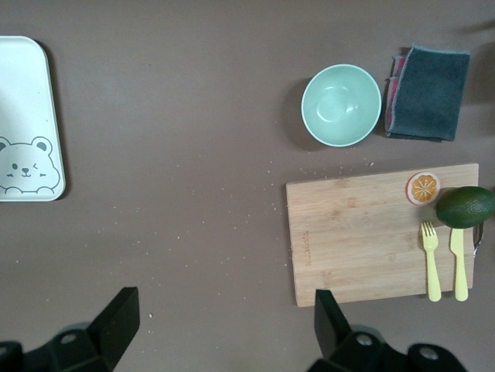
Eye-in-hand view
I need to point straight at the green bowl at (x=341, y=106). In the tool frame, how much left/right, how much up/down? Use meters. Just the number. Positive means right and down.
[+0.163, -0.152]
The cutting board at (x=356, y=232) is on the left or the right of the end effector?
right
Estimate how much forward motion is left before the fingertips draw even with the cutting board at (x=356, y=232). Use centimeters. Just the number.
35.6
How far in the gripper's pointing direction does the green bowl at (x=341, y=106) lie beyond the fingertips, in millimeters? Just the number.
338
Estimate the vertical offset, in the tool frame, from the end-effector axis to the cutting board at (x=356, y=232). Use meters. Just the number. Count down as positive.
+0.062
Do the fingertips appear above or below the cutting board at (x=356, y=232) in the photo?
below
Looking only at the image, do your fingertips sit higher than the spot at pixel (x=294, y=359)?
yes
